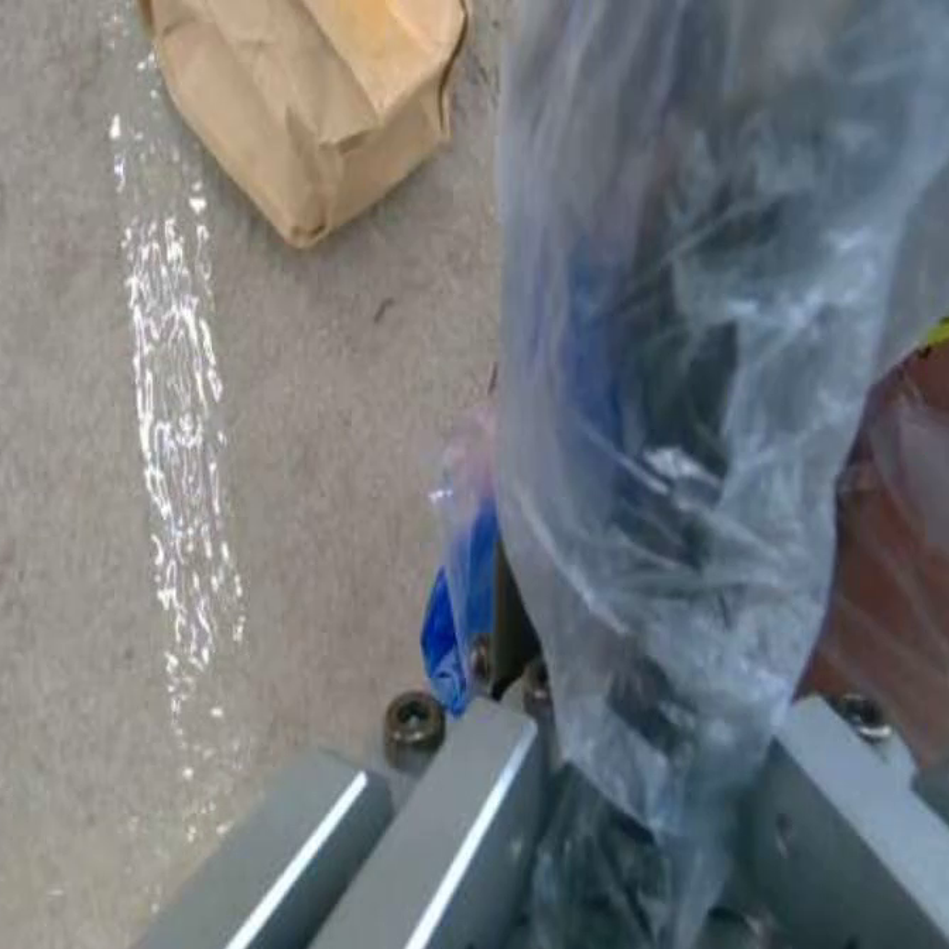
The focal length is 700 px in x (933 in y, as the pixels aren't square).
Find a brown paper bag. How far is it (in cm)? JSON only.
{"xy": [309, 100], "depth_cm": 30.6}
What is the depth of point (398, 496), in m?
0.387
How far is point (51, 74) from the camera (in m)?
0.336
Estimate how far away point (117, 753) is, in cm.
36.0
